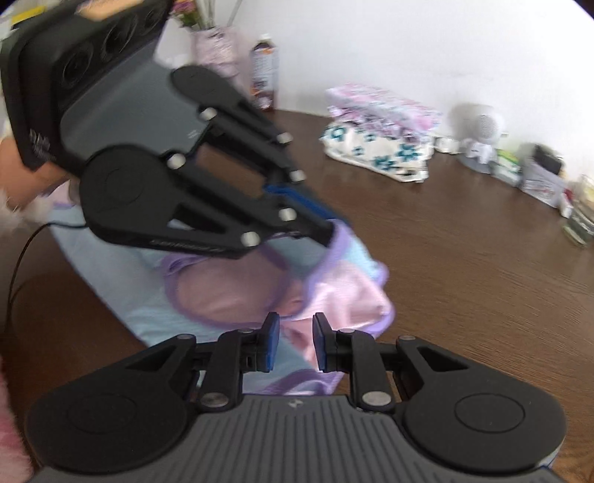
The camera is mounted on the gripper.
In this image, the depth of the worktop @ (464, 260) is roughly 25.8 cm.
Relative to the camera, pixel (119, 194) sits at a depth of 9.9 cm.
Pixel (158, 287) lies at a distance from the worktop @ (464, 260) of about 29.8 cm.
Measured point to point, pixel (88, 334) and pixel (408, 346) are 23.7 cm apart.
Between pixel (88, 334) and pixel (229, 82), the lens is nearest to pixel (229, 82).
